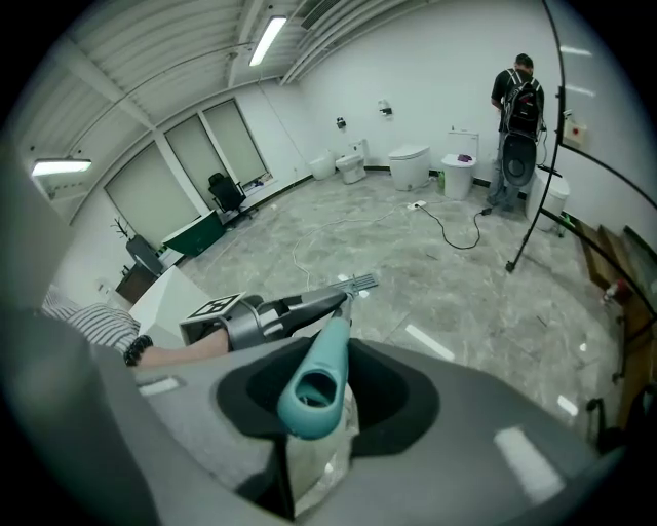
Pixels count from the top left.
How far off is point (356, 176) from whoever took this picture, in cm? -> 254.4 cm
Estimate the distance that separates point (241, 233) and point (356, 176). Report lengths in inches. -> 89.4 in
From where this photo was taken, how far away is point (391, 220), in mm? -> 1443 mm
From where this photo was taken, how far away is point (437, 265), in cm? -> 93.3 cm
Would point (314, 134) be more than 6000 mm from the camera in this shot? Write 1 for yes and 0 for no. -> 0
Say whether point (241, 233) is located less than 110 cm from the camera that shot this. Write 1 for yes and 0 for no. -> 0
